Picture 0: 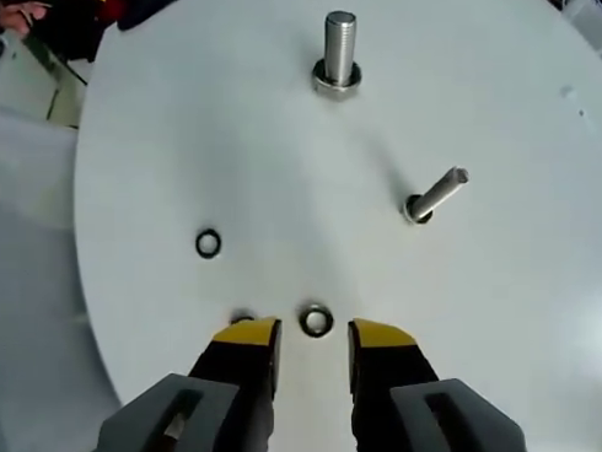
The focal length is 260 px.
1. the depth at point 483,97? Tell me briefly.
The depth at point 483,97 is 170 millimeters.
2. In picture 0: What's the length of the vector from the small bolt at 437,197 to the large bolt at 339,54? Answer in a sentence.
Taking depth into account, the small bolt at 437,197 and the large bolt at 339,54 are 103 millimeters apart.
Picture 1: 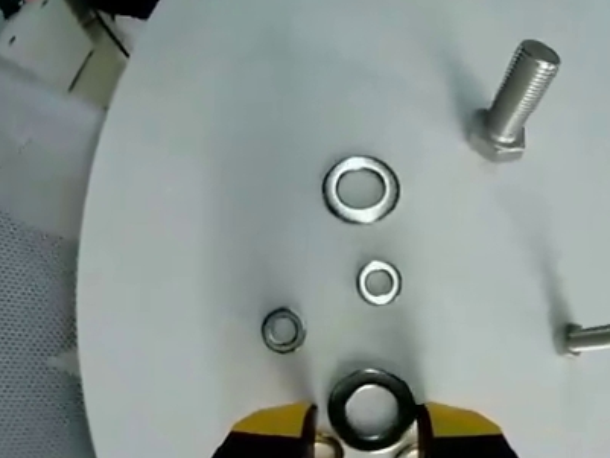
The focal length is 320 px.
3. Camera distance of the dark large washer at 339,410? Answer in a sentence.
The z-distance from the camera to the dark large washer at 339,410 is 113 millimeters.
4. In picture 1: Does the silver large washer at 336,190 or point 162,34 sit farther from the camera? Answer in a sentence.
Between the silver large washer at 336,190 and point 162,34, the more distant from the lens is point 162,34.
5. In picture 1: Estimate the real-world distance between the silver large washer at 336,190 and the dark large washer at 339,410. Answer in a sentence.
Between the silver large washer at 336,190 and the dark large washer at 339,410, the distance is 97 millimeters.
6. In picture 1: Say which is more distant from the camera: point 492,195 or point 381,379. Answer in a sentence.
Of point 492,195 and point 381,379, the one sitting further away is point 492,195.
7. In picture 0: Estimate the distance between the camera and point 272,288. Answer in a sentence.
Relative to the camera, point 272,288 sits at a depth of 146 millimeters.
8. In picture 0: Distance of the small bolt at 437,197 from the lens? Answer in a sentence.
Seen from the camera, the small bolt at 437,197 lies at a depth of 113 millimeters.
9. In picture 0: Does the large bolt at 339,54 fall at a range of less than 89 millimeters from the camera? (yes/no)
no
